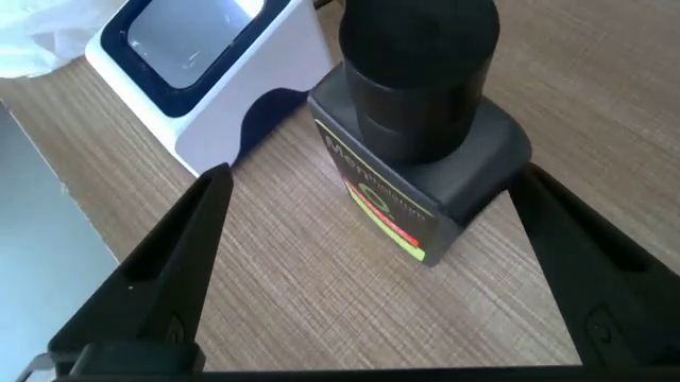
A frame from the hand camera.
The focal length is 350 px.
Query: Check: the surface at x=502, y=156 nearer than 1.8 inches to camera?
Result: no
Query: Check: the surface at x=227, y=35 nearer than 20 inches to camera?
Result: yes
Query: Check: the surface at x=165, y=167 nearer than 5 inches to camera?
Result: no
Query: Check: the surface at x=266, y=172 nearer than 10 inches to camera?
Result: yes
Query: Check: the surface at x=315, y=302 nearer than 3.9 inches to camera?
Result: no
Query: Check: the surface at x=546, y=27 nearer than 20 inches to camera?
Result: yes
